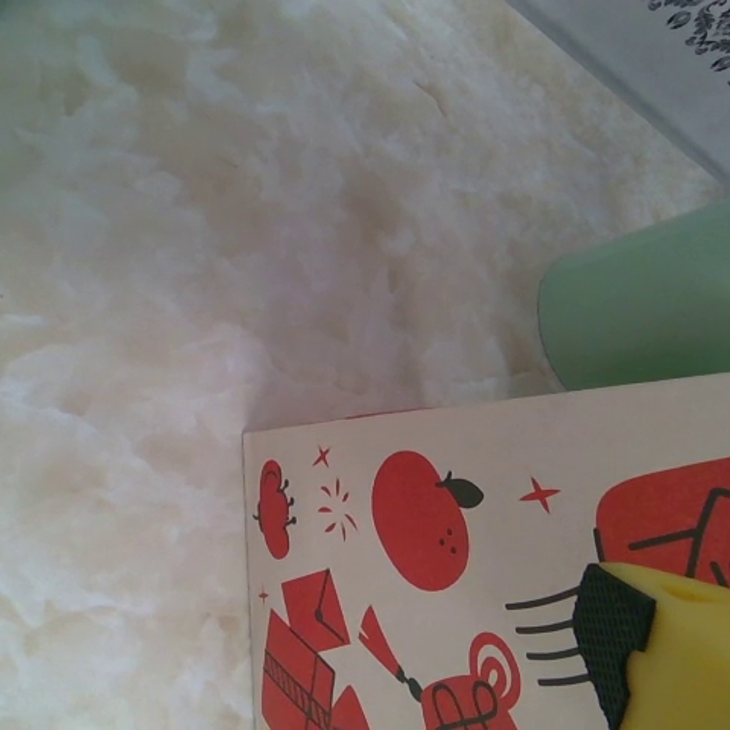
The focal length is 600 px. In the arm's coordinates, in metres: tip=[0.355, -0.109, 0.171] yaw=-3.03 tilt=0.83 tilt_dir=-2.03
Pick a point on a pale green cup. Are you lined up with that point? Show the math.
Pale green cup: at (669, 304)
Spot straight below the gripper: (74, 535)
Gap right in the image ≈ 0.268 m
Gap up in the image ≈ 0.113 m
Image right, in the arm's axes = (cos(yaw), sin(yaw)) = (cos(-3.03), sin(-3.03)) = (-0.994, -0.111)
Image up, in the arm's axes = (-sin(yaw), cos(yaw)) = (0.111, -0.994)
Move = gap right × image right + gap up × image up = 0.268 × (-0.994, -0.111) + 0.113 × (0.111, -0.994) = (-0.254, -0.142) m
New position = tip + move = (0.355, -0.109) + (-0.254, -0.142) = (0.101, -0.251) m
Length of the move = √((-0.254)² + (-0.142)²) = 0.291 m
Lined up (within 0.02 m)? 0.291 ≥ 0.02, so no
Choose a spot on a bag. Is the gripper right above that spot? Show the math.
Bag: at (487, 563)
Spot straight below the gripper: (74, 535)
Gap right in the image ≈ 0.069 m
Gap up in the image ≈ -0.001 m
Image right, in the arm's axes = (cos(yaw), sin(yaw)) = (cos(-3.03), sin(-3.03)) = (-0.994, -0.111)
Image up, in the arm's axes = (-sin(yaw), cos(yaw)) = (0.111, -0.994)
Move = gap right × image right + gap up × image up = 0.069 × (-0.994, -0.111) + (-0.001) × (0.111, -0.994) = (-0.069, -0.007) m
New position = tip + move = (0.355, -0.109) + (-0.069, -0.007) = (0.286, -0.116) m
Length of the move = √((-0.069)² + (-0.007)²) = 0.069 m
Lined up (within 0.02 m)? 0.069 ≥ 0.02, so no
